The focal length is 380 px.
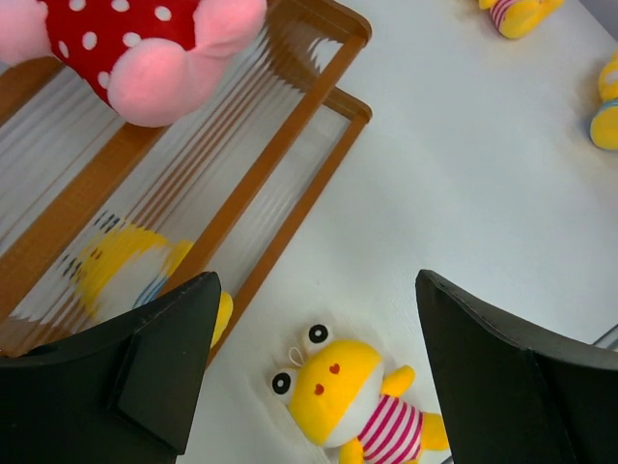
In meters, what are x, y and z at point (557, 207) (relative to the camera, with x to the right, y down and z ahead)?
(0.391, -0.041, 0.599)

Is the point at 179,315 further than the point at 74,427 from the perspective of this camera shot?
Yes

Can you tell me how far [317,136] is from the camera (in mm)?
585

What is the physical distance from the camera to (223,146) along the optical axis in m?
0.561

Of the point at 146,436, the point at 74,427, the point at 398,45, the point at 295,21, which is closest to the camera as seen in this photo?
the point at 74,427

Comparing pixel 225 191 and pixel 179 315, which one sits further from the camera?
pixel 225 191

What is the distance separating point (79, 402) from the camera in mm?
63

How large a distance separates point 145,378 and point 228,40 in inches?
7.12

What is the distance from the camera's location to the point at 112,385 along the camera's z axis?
74 millimetres

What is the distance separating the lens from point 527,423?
0.069 metres

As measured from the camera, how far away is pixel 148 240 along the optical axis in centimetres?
41.8

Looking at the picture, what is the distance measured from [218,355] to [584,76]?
792 mm

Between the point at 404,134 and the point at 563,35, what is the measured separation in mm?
416

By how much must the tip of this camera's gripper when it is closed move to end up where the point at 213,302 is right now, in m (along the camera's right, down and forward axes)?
(-0.039, 0.007, -0.008)

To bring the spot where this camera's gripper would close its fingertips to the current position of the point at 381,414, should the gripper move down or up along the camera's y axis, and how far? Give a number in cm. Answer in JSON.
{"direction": "down", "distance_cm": 18.3}

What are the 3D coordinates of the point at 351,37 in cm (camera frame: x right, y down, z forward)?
(4.5, -23.7, 45.6)

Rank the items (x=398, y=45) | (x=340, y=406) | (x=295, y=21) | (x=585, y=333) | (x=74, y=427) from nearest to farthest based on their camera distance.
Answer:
(x=74, y=427) → (x=340, y=406) → (x=295, y=21) → (x=585, y=333) → (x=398, y=45)

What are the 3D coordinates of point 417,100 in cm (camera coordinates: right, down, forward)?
(17.4, -22.2, 62.9)

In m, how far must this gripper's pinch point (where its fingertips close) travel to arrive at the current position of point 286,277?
0.372

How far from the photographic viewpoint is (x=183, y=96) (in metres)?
0.193

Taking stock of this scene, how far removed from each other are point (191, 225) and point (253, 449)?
0.968 ft

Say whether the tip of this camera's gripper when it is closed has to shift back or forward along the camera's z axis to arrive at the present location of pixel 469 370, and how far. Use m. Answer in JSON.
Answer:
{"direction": "back", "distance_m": 0.053}

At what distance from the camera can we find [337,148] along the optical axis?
56.5 centimetres

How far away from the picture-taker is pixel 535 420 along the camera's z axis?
0.067 metres

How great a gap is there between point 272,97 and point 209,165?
15.4 centimetres

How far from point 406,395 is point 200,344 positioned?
0.433m

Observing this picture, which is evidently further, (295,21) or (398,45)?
(398,45)
